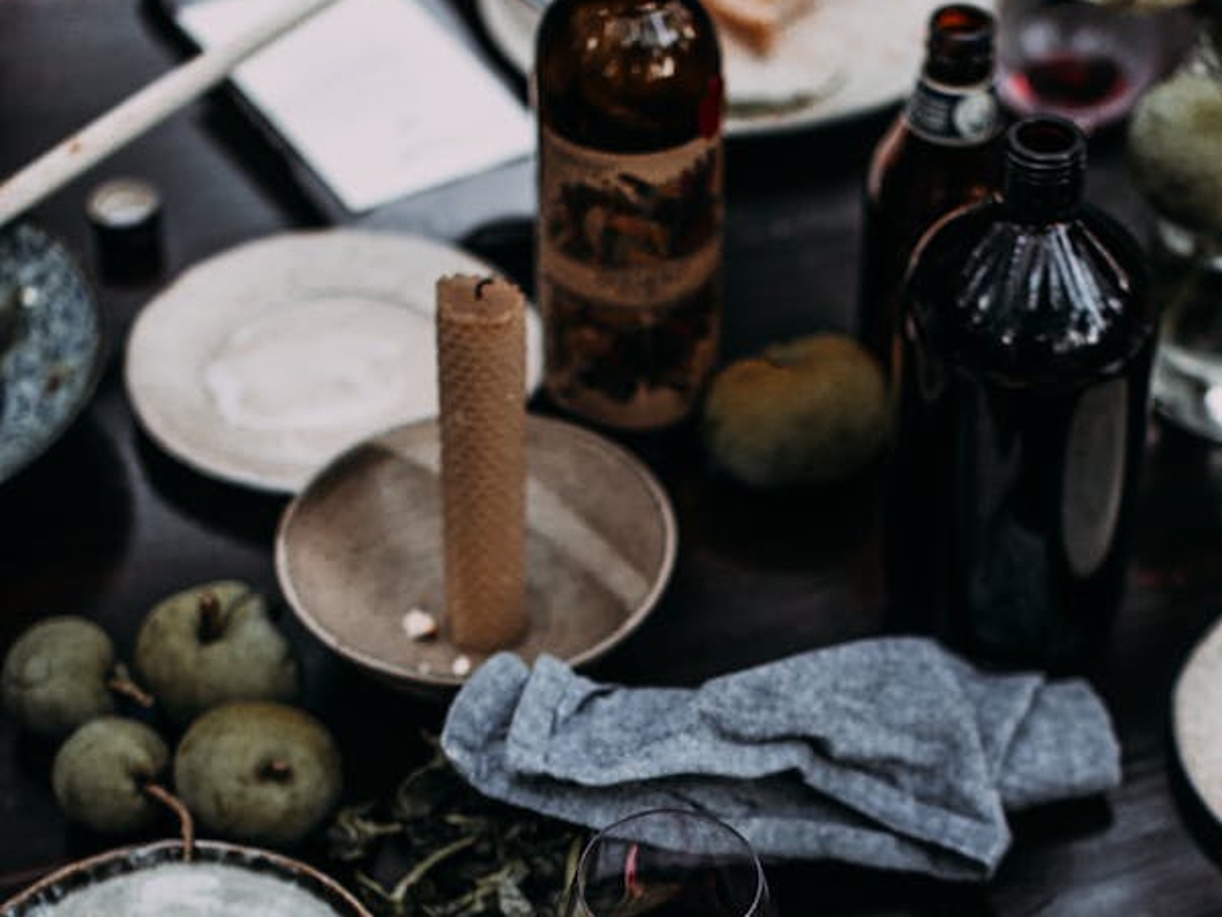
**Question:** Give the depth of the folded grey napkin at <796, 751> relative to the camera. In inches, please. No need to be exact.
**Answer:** 49in

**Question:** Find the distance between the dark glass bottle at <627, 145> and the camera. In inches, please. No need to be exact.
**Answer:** 52in

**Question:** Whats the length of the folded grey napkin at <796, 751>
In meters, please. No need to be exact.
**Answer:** 0.26m

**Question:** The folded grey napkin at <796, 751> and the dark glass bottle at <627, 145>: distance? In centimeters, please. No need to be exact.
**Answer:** 26cm

